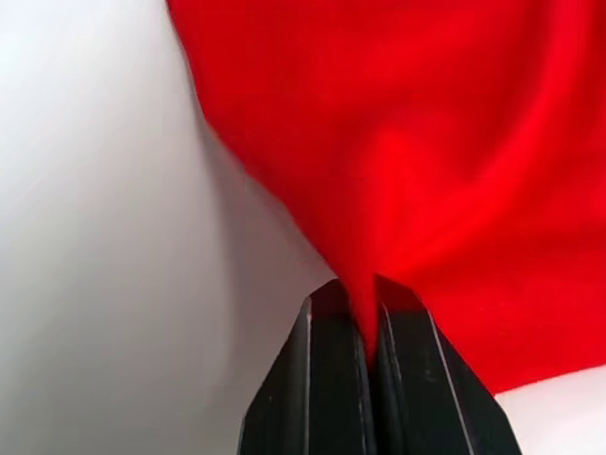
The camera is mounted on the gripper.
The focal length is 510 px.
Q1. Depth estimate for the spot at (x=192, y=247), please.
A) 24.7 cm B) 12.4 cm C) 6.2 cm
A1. B)

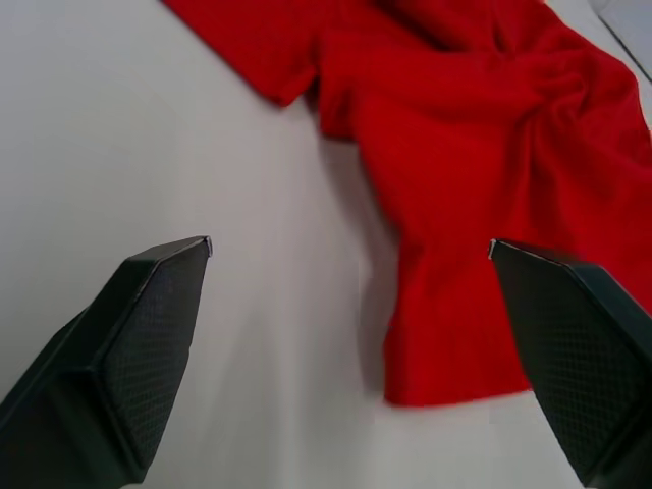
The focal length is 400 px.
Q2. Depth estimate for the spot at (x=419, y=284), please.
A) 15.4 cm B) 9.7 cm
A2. A)

